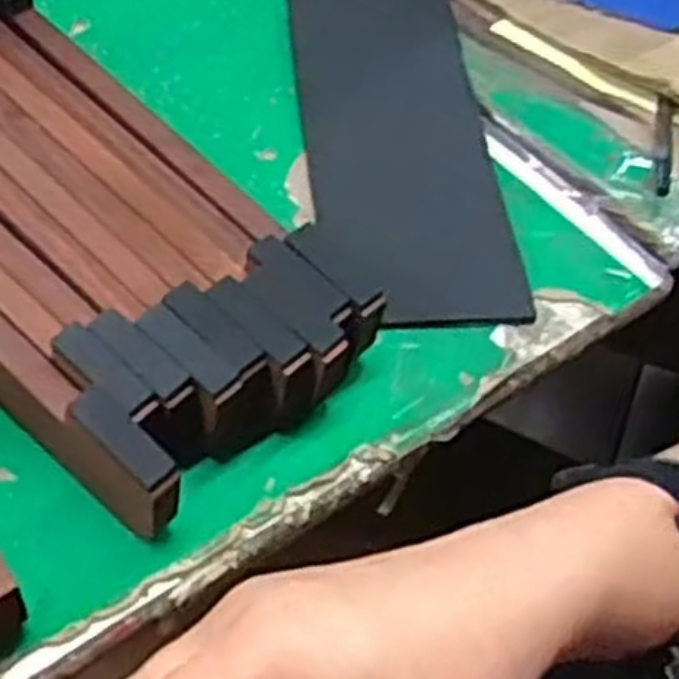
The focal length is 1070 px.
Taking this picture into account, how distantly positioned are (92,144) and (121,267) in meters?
0.077

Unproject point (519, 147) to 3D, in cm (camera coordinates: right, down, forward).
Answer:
(9.9, -10.8, 61.1)

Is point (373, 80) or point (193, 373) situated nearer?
point (193, 373)

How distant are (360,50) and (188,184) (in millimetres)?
200

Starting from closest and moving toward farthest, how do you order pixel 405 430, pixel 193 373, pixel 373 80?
1. pixel 193 373
2. pixel 405 430
3. pixel 373 80

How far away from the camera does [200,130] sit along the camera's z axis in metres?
0.615

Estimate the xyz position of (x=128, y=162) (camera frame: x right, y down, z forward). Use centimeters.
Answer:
(-10.4, -8.7, 51.4)

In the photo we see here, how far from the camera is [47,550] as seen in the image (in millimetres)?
444

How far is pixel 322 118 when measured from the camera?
627mm

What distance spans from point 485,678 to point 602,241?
32.9 cm

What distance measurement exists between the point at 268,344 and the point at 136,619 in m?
0.124

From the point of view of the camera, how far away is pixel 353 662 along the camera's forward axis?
0.290m

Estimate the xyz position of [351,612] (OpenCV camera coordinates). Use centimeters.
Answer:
(0.2, 7.3, 29.6)

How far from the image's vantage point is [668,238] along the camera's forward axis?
57.6cm

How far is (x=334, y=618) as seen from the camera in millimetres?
294

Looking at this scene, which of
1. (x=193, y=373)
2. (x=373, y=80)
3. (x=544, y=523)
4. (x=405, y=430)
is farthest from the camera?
(x=373, y=80)

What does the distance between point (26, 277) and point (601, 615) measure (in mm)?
285

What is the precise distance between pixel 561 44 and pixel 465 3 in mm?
69

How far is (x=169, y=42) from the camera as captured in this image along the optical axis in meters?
0.660

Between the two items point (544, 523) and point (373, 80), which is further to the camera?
point (373, 80)

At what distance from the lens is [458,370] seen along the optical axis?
1.704 ft

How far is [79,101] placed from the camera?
53.3 cm
